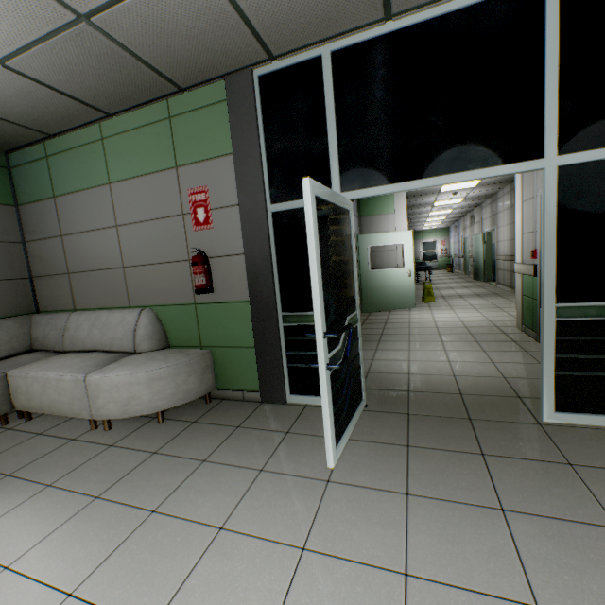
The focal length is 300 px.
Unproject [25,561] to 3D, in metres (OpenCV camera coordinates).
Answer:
(-1.49, 1.40, 1.63)

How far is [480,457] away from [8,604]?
8.99 feet

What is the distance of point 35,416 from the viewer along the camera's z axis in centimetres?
348

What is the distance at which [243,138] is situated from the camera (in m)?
2.94

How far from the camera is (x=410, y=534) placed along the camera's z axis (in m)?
1.58

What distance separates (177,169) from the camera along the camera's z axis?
3270 mm

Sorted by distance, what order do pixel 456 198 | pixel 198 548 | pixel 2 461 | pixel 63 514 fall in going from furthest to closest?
pixel 456 198 → pixel 2 461 → pixel 63 514 → pixel 198 548

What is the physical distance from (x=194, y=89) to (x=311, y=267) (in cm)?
249

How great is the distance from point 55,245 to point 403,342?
5.32m

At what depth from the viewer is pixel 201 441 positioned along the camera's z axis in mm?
2635

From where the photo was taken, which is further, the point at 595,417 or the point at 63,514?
the point at 595,417

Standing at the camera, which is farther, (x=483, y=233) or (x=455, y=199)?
(x=483, y=233)

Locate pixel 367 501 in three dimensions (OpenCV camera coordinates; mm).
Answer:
(390, 1200, 1824)

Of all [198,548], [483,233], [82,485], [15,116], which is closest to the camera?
[198,548]

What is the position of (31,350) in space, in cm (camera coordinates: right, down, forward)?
(-363, 64, 405)

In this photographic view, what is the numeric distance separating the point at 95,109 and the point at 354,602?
460cm

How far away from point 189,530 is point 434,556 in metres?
1.31

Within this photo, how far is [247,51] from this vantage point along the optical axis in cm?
259

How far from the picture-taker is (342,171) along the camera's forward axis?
2734mm

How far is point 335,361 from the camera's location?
2234 millimetres

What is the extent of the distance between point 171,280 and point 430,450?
3.09 meters

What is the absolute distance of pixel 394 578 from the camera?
1.38m

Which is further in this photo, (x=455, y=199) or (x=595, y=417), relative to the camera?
(x=455, y=199)
